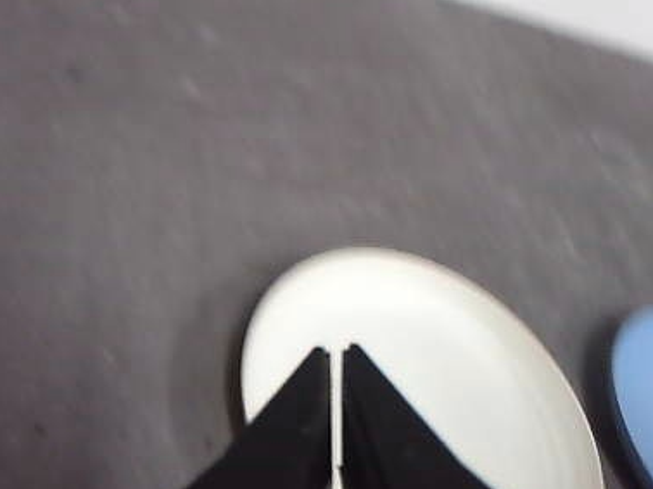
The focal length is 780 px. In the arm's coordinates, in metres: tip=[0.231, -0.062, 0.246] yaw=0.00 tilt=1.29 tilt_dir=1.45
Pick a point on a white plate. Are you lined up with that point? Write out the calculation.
White plate: pixel (460, 356)
Spot straight below the gripper: below the image
Error right in the image: about 0.166 m
Error up in the image: about 0.219 m
Image right, in the arm's axes = (cos(yaw), sin(yaw)) = (cos(0.00), sin(0.00)) = (1.000, 0.000)
Image up, in the arm's axes = (-sin(yaw), cos(yaw)) = (0.000, 1.000)
Move = error right * image right + error up * image up = 0.166 * (1.000, 0.000) + 0.219 * (0.000, 1.000) = (0.166, 0.219) m
New position = tip + move = (0.231, -0.062) + (0.166, 0.219) = (0.397, 0.157) m
Length of the move = sqrt(0.166^2 + 0.219^2) = 0.275 m
Lined up (within 0.02 m)? 0.275 >= 0.02, so no
